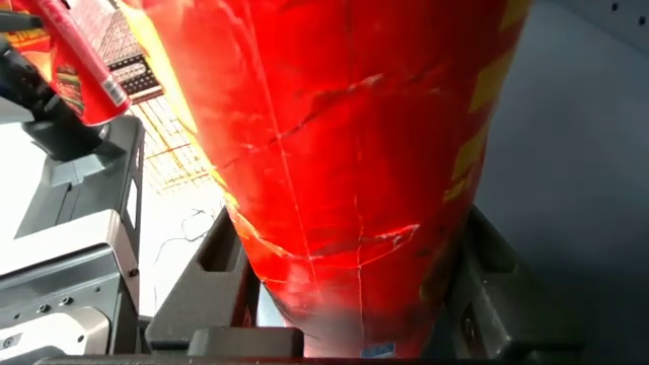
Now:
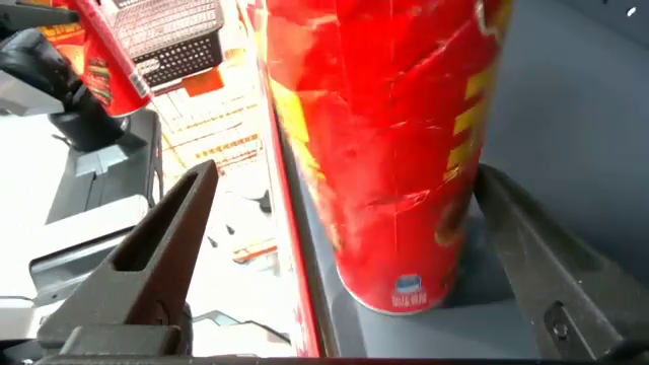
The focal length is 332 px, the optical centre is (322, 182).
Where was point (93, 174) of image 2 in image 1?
[68, 185]
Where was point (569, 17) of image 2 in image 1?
[571, 27]
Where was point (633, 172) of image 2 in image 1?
[637, 216]
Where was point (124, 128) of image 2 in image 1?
[102, 136]
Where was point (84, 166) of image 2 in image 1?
[60, 176]
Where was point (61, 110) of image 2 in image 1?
[31, 118]
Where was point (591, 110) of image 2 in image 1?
[591, 136]
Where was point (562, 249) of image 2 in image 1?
on the gripper
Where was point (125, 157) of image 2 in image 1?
[102, 167]
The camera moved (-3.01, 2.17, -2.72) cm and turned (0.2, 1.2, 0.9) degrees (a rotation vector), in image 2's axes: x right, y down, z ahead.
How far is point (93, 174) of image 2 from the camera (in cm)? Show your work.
Match in image 1: (68, 185)
Lens distortion: small
Without the rotation = (68, 185) rotated by (-0.2, -1.2, -0.9) degrees = (57, 190)
Shift in x = 57 − 93 = -36 px
Pixels from centre = 57 − 322 = -265 px
Depth = (focal length × move right − pixels from centre × move ahead) ÷ shift = (332 × (-3.01) − (-265) × (-2.72)) ÷ (-36) = (-999.32 − 720.8) ÷ (-36) = -1720.12 ÷ (-36) = 47.8 cm
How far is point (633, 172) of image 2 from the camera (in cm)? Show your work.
Match in image 1: (637, 216)
Lens distortion: small
Without the rotation = (637, 216) rotated by (-0.2, -1.2, -0.9) degrees = (625, 212)
Shift in y = 212 − 172 = 40 px
Pixels from centre = 212 − 182 = 30 px
Depth = (focal length × move down − pixels from centre × move ahead) ÷ shift = (332 × 2.17 − 30 × (-2.72)) ÷ 40 = (720.44 − (-81.6)) ÷ 40 = 802.04 ÷ 40 = 20.1 cm
